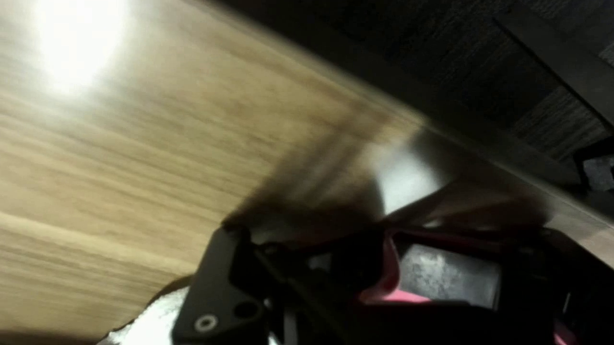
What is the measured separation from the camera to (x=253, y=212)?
0.433ft

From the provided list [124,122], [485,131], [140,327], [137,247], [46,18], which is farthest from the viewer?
[140,327]

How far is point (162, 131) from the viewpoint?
10.5 cm

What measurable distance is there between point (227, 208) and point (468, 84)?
0.870 m

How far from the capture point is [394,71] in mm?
113

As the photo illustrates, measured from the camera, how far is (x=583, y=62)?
0.581ft

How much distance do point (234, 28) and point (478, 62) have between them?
86.9cm

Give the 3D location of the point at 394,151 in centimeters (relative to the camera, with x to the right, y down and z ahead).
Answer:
(2.7, -0.7, 11.2)

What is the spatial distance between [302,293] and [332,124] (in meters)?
0.050

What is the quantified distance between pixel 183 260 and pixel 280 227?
4.9cm

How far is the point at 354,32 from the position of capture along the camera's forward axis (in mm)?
769

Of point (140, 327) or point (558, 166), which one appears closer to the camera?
point (558, 166)

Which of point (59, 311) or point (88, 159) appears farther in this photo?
point (59, 311)

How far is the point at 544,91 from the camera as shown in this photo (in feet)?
2.867

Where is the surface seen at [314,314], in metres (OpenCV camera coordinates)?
(0.002, 0.037, 0.093)

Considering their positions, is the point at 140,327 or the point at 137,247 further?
the point at 140,327

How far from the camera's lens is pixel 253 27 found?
8.5 cm

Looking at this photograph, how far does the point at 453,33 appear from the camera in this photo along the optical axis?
2.520 feet

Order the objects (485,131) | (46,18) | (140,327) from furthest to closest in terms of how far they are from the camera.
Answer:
1. (140,327)
2. (485,131)
3. (46,18)

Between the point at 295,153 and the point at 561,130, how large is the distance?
1.101m

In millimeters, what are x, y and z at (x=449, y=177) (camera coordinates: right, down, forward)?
(48, 1, 120)

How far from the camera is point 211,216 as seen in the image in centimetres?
13.3
